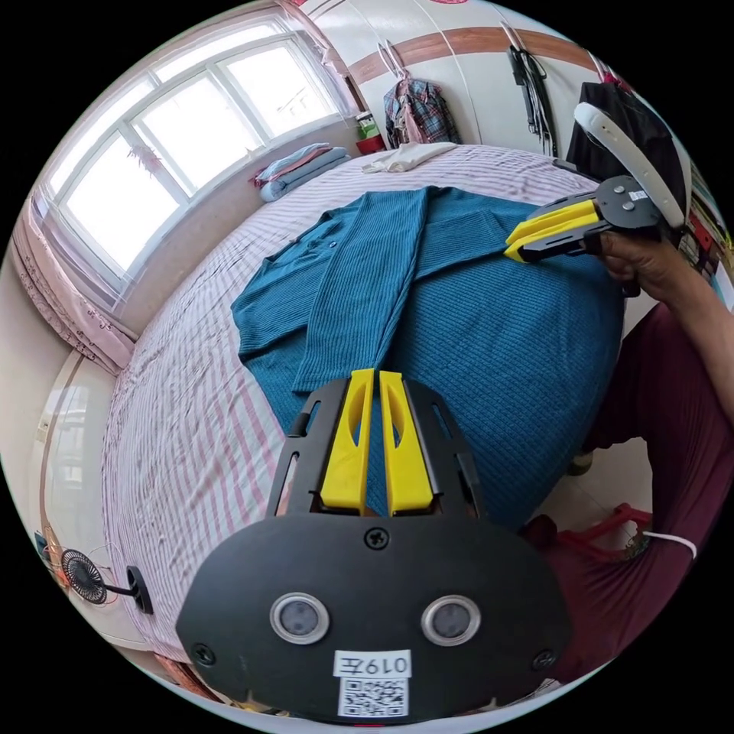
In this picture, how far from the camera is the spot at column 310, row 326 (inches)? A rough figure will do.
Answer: ~15 in.
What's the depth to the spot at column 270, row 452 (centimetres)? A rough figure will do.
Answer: ~31 cm.
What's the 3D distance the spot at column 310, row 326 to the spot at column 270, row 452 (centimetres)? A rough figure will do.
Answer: ~23 cm.
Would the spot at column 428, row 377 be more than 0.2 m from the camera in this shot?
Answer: Yes.
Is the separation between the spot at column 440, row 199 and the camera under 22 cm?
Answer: No.
